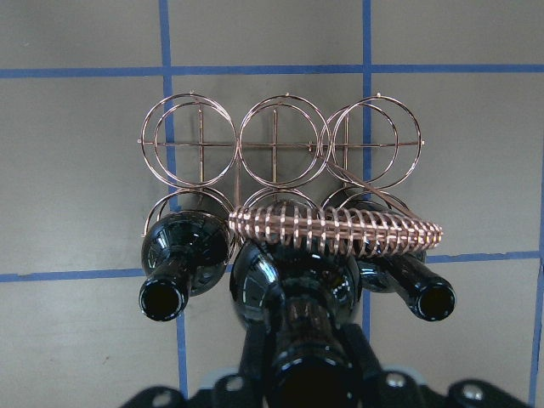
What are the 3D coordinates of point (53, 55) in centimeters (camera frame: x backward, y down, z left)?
(-44.2, -16.5, 25.3)

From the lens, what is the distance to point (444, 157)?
1.612 ft

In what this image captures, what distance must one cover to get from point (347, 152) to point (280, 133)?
86 millimetres

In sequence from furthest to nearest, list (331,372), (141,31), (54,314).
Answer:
(54,314)
(141,31)
(331,372)

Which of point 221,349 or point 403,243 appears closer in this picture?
point 403,243

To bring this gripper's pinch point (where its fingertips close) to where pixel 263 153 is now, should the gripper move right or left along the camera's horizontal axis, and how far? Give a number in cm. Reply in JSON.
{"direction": "left", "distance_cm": 2.7}

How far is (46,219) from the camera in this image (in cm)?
46.4

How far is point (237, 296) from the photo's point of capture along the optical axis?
0.646 ft

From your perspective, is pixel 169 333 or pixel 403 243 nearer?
pixel 403 243

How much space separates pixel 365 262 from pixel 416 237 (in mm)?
164

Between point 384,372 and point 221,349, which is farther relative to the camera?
point 221,349

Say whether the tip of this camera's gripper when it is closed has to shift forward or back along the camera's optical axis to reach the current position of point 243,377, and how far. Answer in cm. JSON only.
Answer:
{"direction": "back", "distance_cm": 4.3}

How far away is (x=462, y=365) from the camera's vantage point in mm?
531

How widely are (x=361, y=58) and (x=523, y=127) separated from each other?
0.737 feet

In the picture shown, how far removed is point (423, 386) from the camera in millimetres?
110

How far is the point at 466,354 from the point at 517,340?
0.074 meters

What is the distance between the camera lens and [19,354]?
0.483 meters

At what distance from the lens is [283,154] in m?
0.475

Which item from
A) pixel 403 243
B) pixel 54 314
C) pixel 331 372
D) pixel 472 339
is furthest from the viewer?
pixel 472 339

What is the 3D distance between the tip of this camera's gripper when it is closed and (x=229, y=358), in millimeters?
380

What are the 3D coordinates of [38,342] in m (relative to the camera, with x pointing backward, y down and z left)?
(-0.482, 0.174, 0.295)

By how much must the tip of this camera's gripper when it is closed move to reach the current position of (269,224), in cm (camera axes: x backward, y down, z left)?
(-0.4, -5.0, 1.4)

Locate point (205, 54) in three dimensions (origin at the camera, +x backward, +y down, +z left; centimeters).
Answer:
(-45.4, -17.0, 8.3)

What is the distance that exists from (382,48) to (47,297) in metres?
0.505

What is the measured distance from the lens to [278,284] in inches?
6.81

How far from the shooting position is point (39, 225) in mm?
465
